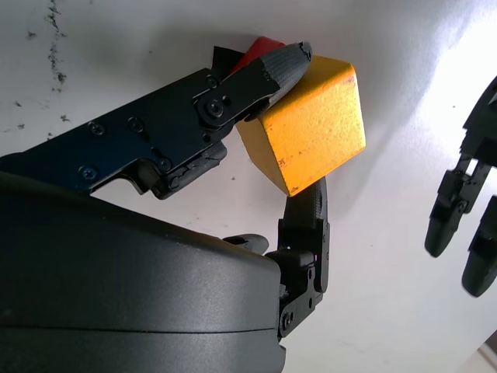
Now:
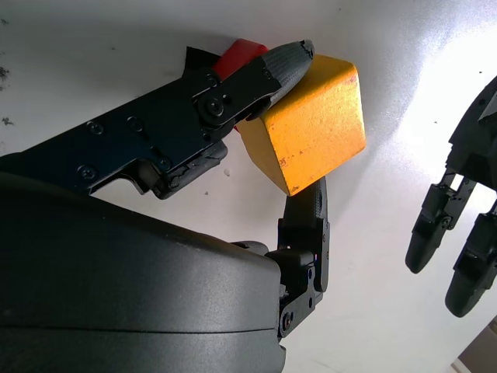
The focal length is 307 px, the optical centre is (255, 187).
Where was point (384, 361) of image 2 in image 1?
[406, 343]
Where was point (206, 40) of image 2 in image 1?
[231, 38]
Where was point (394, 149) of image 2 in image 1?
[412, 134]
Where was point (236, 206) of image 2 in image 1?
[260, 190]
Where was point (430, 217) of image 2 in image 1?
[446, 203]
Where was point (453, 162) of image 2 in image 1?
[468, 147]
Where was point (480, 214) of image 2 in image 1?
[493, 197]
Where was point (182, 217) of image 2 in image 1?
[211, 200]
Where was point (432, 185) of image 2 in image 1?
[447, 171]
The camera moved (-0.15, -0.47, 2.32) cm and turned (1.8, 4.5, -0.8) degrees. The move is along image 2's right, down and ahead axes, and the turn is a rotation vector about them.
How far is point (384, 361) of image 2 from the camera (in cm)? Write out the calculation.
Same point in image 1: (406, 343)
Lens distortion: small
Corrected for the turn = (406, 343) rotated by (-1.8, -4.5, 0.8) degrees = (377, 352)
Disparity in y = 352 − 361 = -9 px, too small to triangulate
Depth by eye ≈ 50.7 cm
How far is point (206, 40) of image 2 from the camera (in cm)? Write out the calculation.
Same point in image 1: (231, 38)
Lens distortion: small
Corrected for the turn = (231, 38) rotated by (-1.8, -4.5, 0.8) degrees = (209, 48)
Disparity in y = 48 − 40 = 8 px, too small to triangulate
Depth by eye ≈ 20.7 cm
